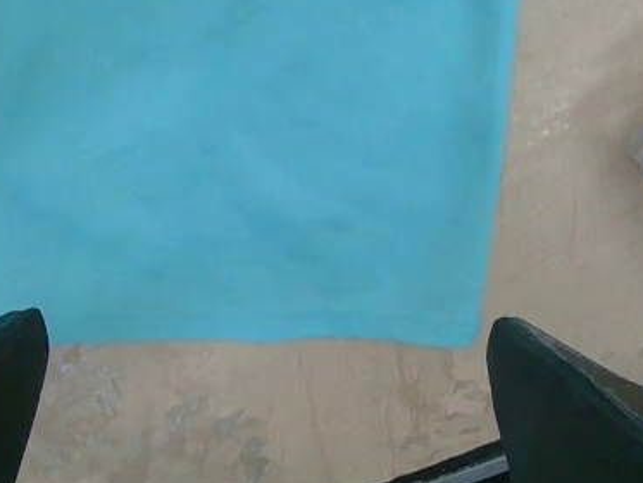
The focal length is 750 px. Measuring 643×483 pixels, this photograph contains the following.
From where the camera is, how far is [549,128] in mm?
308

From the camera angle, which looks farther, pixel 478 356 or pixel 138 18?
pixel 478 356

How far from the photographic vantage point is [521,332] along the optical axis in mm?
132

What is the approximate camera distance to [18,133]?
0.958 ft

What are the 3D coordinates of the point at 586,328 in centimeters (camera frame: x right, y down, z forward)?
(12.3, 4.0, 35.1)

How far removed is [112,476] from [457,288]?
189mm

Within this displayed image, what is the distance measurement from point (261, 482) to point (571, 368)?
28.6cm

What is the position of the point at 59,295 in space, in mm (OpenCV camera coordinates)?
(-114, 23, 321)

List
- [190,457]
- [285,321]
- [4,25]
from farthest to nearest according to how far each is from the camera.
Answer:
[190,457] > [285,321] > [4,25]

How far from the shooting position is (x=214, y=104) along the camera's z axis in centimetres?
29.4

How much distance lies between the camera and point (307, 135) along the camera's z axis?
301 millimetres

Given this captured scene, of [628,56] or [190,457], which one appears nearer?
[628,56]

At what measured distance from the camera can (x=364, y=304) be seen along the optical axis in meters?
0.334

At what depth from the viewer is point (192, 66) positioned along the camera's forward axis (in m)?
0.287

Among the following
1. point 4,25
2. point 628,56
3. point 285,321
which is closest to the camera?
point 4,25

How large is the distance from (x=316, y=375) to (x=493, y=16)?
175 millimetres

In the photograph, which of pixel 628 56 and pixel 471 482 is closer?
pixel 628 56

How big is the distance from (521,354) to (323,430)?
245 millimetres

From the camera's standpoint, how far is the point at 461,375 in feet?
1.151

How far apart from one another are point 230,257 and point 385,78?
100 millimetres

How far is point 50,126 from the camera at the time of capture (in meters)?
0.292

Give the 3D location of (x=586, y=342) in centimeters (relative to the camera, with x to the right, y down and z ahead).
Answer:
(12.4, 4.7, 35.4)

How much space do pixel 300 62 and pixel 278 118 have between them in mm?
24
